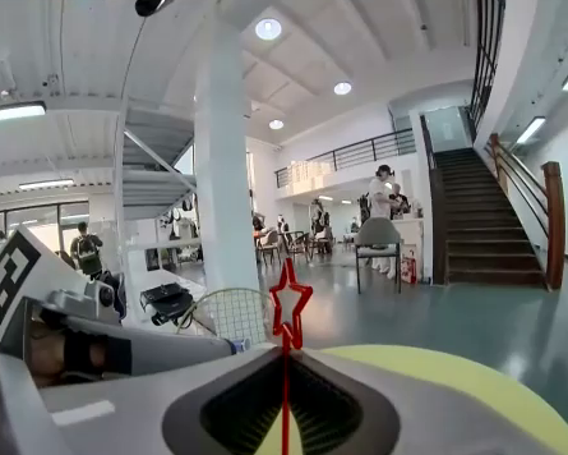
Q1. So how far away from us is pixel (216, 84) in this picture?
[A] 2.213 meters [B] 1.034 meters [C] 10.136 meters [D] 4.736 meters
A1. [B]

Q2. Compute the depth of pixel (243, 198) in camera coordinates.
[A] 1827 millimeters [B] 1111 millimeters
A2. [B]

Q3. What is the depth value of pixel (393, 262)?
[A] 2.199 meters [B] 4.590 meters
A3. [A]

